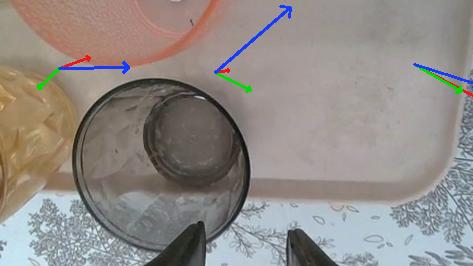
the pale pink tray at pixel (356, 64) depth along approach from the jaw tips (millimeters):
116
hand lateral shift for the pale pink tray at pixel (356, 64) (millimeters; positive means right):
59
